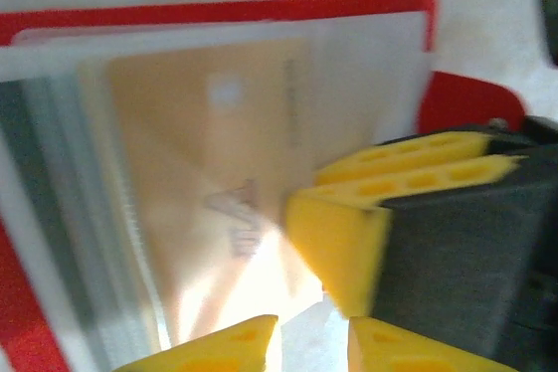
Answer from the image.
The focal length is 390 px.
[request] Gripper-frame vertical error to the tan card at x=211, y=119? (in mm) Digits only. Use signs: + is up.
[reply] +44
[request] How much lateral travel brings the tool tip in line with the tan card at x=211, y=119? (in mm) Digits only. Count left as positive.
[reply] +27
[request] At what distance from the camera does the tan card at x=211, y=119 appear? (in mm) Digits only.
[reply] 101
